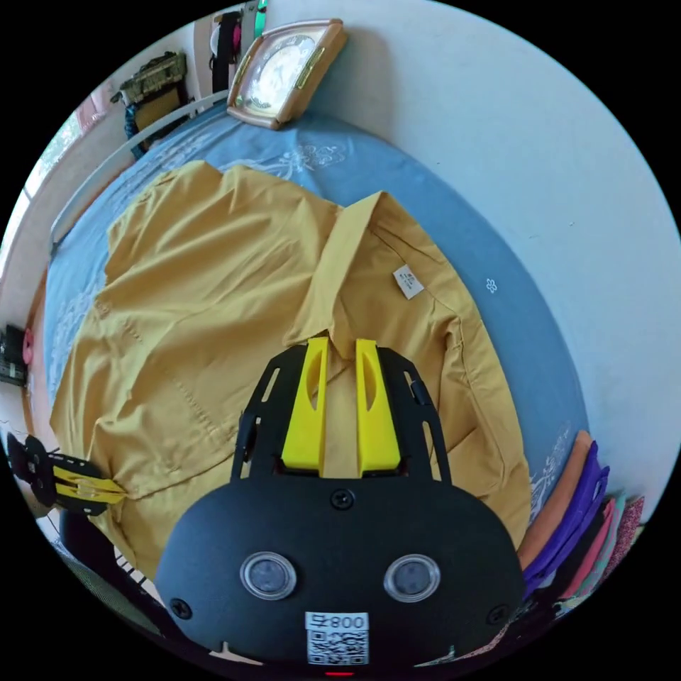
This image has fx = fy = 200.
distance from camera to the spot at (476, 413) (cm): 21
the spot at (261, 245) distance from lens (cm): 21
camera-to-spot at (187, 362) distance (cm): 19
